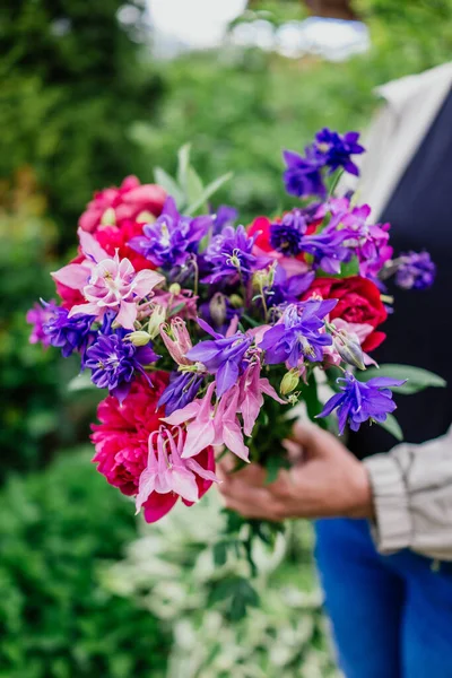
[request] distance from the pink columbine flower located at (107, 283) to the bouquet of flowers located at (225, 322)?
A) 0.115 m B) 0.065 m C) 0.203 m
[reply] A
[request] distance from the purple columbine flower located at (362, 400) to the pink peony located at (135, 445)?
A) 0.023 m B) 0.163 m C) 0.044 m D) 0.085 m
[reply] B
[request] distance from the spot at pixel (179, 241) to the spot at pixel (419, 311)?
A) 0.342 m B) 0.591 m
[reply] A
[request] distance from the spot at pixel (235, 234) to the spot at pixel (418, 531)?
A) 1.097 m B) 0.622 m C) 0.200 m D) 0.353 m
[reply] D
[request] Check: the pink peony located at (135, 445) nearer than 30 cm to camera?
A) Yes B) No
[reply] B
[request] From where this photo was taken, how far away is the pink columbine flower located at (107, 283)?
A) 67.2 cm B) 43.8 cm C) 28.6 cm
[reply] A
